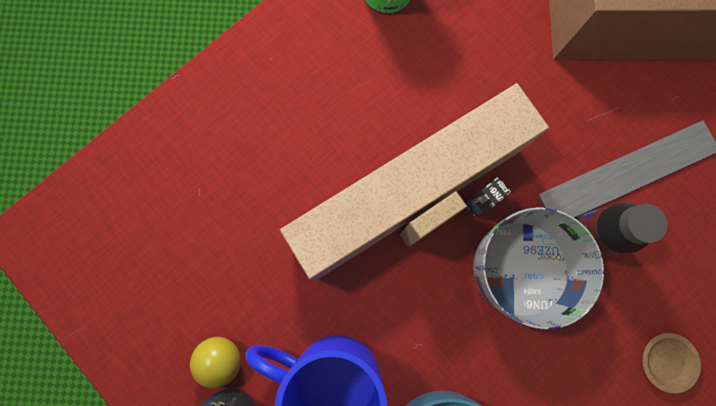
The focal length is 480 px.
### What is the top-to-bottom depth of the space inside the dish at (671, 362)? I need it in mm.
About 7 millimetres.

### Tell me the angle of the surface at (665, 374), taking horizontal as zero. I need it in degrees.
About 0°.

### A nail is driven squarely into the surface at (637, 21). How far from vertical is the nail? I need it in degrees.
About 90°.

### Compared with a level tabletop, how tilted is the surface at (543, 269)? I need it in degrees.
About 0°.

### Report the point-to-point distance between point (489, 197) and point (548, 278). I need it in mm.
About 117 millimetres.

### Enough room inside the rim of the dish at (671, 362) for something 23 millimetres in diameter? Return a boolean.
True

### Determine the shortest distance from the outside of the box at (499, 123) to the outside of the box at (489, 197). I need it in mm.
About 11 millimetres.

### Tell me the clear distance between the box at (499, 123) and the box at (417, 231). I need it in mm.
About 4 millimetres.

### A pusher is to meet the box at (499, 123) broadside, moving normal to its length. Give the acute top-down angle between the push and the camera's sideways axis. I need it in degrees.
About 59°.

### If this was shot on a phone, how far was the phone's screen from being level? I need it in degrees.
About 9°.

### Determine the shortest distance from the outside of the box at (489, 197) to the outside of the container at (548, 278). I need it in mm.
About 15 millimetres.

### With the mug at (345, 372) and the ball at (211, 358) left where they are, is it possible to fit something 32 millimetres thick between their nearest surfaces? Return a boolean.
False

